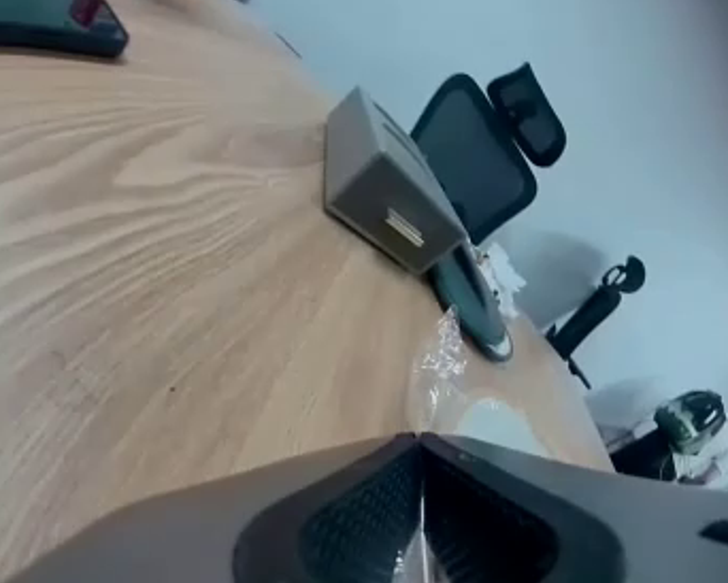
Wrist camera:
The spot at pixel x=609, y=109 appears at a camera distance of 1044 millimeters.
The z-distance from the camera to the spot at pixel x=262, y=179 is 210 millimeters.
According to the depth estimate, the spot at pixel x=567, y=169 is 1218 millimeters from the camera.
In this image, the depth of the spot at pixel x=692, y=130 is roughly 960 millimeters.
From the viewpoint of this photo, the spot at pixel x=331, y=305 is 186 millimeters away.
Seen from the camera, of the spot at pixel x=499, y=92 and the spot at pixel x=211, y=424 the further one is the spot at pixel x=499, y=92.
